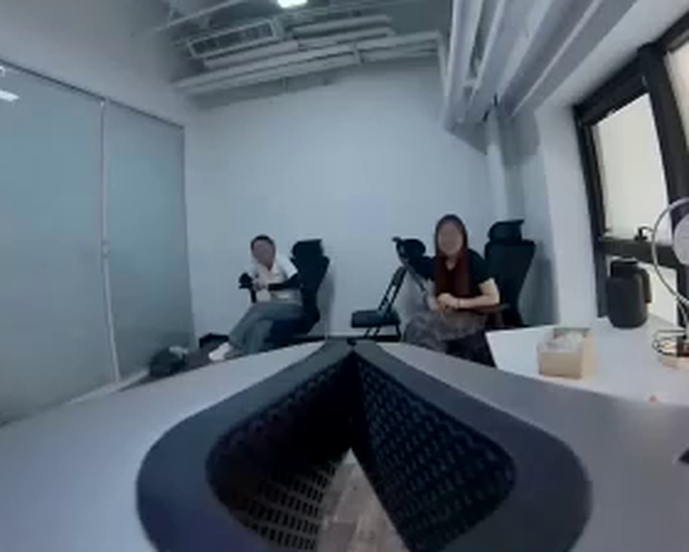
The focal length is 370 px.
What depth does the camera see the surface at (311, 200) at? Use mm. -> 3517
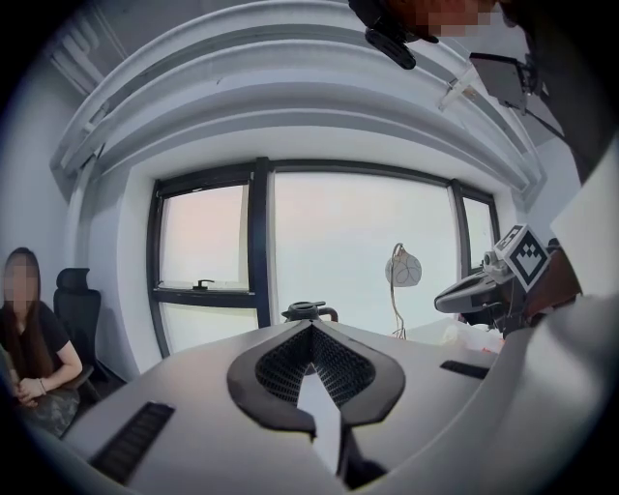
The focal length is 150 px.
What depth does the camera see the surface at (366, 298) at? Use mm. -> 908
